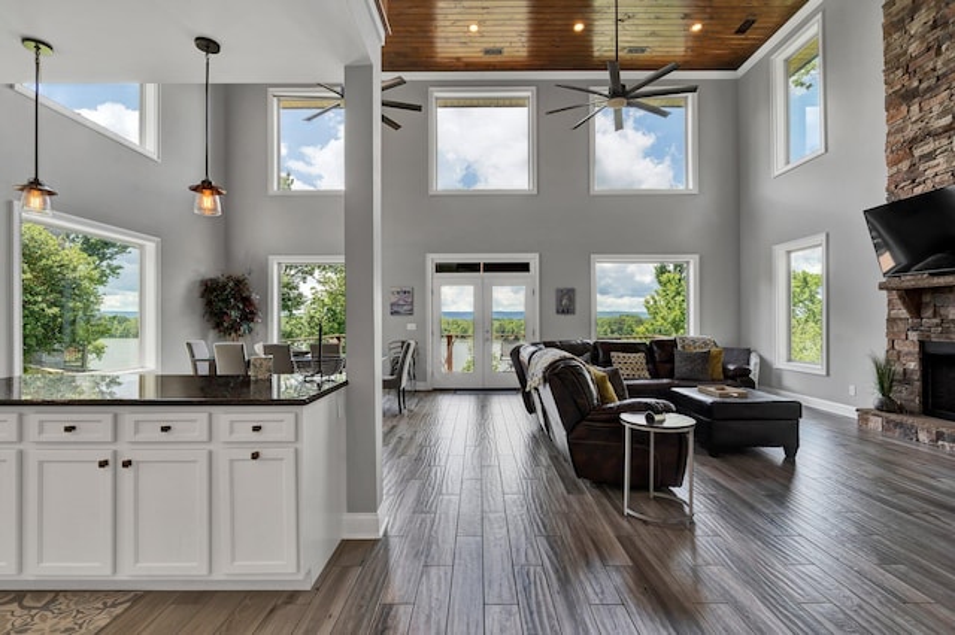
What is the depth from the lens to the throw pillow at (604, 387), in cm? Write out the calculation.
Edge pixels: (595, 366), (611, 404)
Actual size across the line of sight ≈ 33.3 cm
Apparent size = sqrt((611 - 595)^2 + (404 - 366)^2) = 41 px
Focal length ≈ 460 px
Distance from the camera = focal length * actual size / apparent size = 460 * 33.3 / 41 = 373.6 cm
